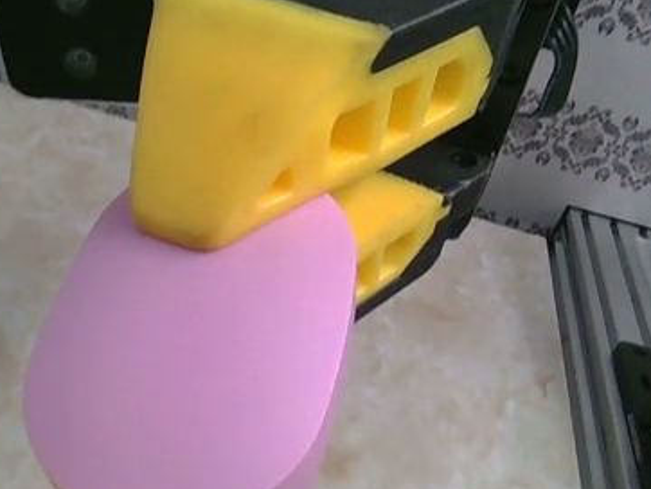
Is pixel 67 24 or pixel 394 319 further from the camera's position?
pixel 394 319

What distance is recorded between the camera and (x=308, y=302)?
0.303 ft

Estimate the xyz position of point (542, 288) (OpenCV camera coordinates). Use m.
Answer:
(0.182, 0.038, 0.621)

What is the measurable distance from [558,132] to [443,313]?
0.260 m

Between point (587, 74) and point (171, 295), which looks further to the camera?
point (587, 74)

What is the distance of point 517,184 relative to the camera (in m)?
0.750

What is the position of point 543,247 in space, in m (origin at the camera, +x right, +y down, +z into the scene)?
(0.200, 0.004, 0.680)

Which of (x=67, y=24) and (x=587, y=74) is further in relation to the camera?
(x=587, y=74)

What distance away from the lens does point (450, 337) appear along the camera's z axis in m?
0.539

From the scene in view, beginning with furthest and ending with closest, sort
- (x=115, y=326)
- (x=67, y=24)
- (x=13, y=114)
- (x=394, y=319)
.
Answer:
(x=13, y=114)
(x=394, y=319)
(x=67, y=24)
(x=115, y=326)

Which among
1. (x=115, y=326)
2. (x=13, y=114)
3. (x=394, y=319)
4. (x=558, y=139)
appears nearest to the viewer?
(x=115, y=326)

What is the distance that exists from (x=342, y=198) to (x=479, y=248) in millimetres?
534

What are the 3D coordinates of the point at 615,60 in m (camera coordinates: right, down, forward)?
(0.258, -0.164, 0.673)

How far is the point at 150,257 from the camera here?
0.096 meters

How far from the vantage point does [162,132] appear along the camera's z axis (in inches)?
3.78

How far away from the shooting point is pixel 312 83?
0.304 feet

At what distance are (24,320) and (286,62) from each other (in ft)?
1.345

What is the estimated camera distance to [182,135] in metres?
0.095

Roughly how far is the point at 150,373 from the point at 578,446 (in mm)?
453

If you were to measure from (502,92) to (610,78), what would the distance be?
58.9cm

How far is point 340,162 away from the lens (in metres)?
0.107

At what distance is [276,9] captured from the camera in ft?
0.309

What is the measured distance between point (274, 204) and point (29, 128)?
0.616 m
